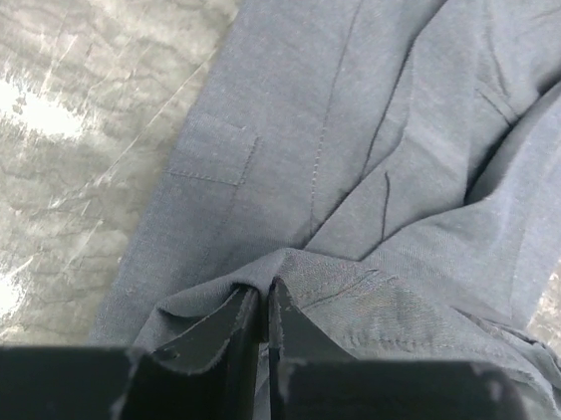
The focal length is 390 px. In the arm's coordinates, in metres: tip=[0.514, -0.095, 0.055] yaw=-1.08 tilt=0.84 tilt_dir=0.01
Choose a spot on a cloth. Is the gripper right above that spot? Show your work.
Cloth: pixel (389, 155)
Going straight down, the gripper lands at: (258, 280)
Offset right in the image ~ 0.077 m
Offset up in the image ~ 0.052 m
Image right, in the arm's axes = (cos(yaw), sin(yaw)) = (cos(-1.08), sin(-1.08)) = (0.471, -0.882)
Image up, in the arm's axes = (-sin(yaw), cos(yaw)) = (0.882, 0.471)
Move = offset right * image right + offset up * image up = 0.077 * (0.471, -0.882) + 0.052 * (0.882, 0.471) = (0.082, -0.043) m
New position = tip + move = (0.514, -0.095) + (0.082, -0.043) = (0.596, -0.138) m
Length of the move = sqrt(0.082**2 + (-0.043)**2) = 0.093 m
Lined up (within 0.02 m)? 0.093 >= 0.02, so no
